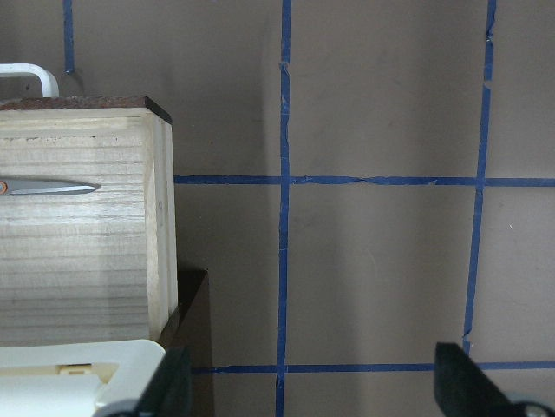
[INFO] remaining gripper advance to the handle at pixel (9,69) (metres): 0.181
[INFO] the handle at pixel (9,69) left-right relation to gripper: left
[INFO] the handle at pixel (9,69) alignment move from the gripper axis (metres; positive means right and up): (-0.233, 0.156)
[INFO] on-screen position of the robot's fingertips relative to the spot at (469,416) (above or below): above
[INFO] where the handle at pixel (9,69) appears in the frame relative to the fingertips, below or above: above
